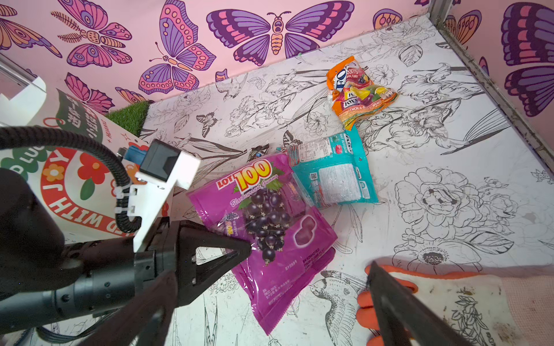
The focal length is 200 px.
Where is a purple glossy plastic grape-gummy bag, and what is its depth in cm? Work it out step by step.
Location: (251, 206)
Endpoints: (237, 170), (302, 288)
Apparent size = sqrt((302 - 237)**2 + (288 - 170)**2) = 135 px
Actual size ~ 15.0 cm
Distance from the camera = focal length * actual size / apparent size = 200 * 15.0 / 135 = 22.2 cm
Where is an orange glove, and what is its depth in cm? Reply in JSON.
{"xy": [497, 310], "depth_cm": 21.2}
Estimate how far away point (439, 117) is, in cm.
35.1
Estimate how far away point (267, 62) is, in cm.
61.1
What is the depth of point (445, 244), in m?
0.27
